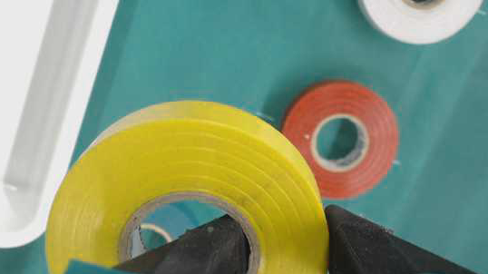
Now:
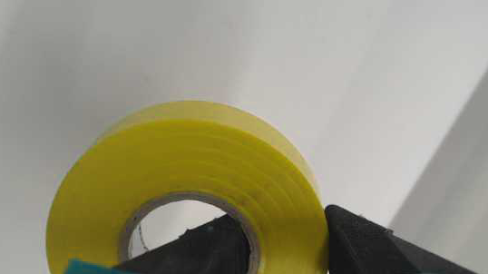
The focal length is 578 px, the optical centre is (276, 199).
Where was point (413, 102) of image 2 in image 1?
out of view
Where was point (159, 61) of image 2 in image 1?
out of view
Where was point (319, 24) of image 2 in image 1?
out of view
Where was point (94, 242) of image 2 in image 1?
moved
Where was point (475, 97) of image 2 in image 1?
out of view
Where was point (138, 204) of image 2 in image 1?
moved
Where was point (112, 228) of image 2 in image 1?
moved
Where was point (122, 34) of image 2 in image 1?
out of view
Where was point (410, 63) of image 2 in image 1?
out of view
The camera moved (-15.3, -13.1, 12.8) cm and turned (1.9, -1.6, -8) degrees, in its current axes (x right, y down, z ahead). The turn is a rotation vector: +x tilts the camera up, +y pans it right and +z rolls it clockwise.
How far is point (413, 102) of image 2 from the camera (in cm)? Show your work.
Match in image 1: out of view, so can't triangulate
Estimated depth ≈ 21.1 cm
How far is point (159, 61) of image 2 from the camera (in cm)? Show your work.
Match in image 1: out of view, so can't triangulate
Estimated depth ≈ 20.3 cm
